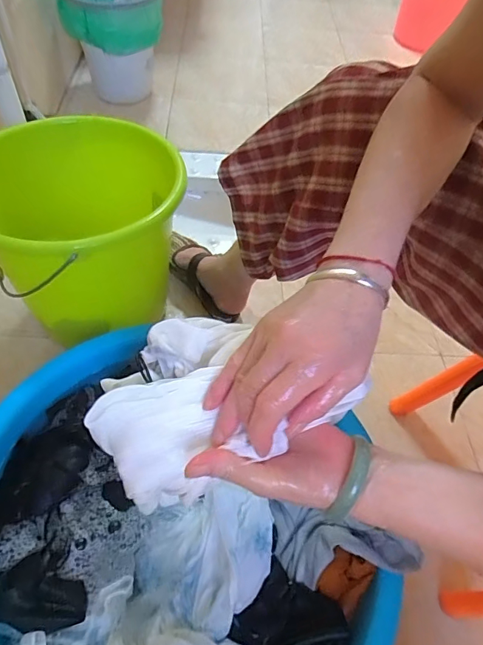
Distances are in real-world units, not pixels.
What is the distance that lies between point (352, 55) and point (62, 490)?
5.910 ft

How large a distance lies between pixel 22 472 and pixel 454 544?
0.464 meters

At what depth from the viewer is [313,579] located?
17.94 inches

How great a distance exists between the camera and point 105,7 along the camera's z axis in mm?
1020

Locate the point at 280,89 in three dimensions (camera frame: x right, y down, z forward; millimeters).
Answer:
(130, -792, 1453)

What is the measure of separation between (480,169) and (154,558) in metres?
0.533

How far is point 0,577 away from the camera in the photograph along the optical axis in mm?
444

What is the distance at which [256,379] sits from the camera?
0.282 metres

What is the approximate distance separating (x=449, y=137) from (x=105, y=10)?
1031mm

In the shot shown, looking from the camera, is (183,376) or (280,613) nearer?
(183,376)

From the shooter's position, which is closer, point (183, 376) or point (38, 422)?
point (183, 376)

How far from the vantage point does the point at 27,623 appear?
0.412 m

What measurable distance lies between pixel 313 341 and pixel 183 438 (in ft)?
0.416

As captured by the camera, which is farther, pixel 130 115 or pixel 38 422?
pixel 130 115

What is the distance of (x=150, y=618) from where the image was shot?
0.437 metres

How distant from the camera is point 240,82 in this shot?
1.417 m

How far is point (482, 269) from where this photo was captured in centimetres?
44.7

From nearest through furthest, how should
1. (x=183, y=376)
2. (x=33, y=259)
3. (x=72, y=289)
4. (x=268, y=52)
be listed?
(x=183, y=376) < (x=33, y=259) < (x=72, y=289) < (x=268, y=52)

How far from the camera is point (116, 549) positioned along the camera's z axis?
47.0cm

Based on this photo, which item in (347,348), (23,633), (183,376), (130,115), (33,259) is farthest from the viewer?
(130,115)

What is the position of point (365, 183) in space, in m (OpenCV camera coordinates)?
(0.100, -0.112, 0.349)

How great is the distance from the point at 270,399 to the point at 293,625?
31.7 cm

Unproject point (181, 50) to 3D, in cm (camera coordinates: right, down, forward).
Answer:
(-20.3, -91.2, 142.2)
